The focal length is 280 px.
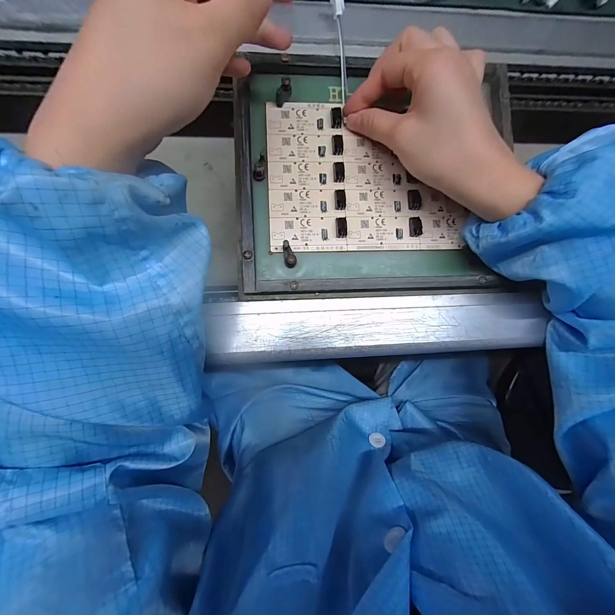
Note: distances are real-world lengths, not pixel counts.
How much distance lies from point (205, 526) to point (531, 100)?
0.515 metres

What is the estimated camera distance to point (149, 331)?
0.144 metres

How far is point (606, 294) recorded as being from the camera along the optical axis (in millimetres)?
192

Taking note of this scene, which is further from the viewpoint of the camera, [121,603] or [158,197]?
[121,603]

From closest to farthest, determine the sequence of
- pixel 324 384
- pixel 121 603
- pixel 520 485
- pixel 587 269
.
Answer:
pixel 121 603 < pixel 587 269 < pixel 520 485 < pixel 324 384

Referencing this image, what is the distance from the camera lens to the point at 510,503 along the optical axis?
0.705 feet

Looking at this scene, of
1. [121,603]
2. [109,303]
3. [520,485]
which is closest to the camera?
[109,303]

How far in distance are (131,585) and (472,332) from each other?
28.8 cm

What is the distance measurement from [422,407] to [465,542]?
9.48 inches

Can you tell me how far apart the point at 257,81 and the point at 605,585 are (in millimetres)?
409

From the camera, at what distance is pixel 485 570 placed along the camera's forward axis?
0.183 m

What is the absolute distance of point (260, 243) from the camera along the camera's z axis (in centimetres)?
23.5

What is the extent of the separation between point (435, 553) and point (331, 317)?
0.183m

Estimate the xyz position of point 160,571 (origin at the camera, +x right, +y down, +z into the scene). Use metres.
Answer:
(-0.089, 0.159, 0.169)

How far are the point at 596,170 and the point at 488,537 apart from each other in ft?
0.812

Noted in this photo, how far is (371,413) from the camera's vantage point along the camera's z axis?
37.0 cm

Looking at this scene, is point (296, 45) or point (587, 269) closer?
point (587, 269)

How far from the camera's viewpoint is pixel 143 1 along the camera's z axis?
0.371 ft

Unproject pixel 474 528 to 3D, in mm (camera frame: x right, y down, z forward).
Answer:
(125, 165, 210)

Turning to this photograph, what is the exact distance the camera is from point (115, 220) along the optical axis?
12.1 centimetres

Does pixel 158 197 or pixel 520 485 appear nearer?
pixel 158 197

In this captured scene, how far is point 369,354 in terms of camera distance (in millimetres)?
230

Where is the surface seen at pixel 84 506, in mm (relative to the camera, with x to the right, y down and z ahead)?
(-121, 108, 153)
